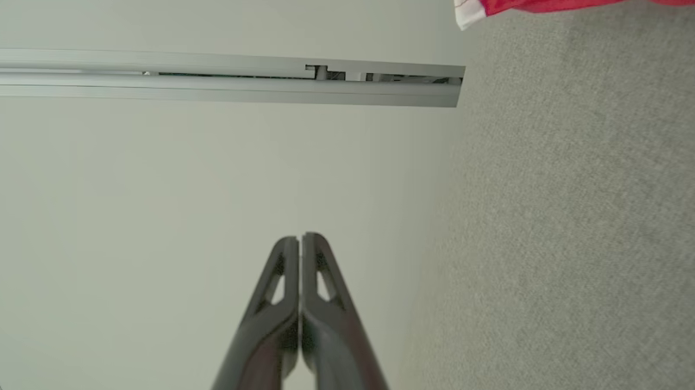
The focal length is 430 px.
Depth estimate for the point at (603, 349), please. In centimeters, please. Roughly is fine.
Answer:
19 cm
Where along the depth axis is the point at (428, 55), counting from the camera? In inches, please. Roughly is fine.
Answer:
25 in
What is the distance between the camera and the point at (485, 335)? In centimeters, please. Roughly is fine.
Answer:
32 cm
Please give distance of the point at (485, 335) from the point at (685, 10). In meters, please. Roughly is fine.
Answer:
0.24 m
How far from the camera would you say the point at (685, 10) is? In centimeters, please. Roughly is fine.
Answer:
15 cm
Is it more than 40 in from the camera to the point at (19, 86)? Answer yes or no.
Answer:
no
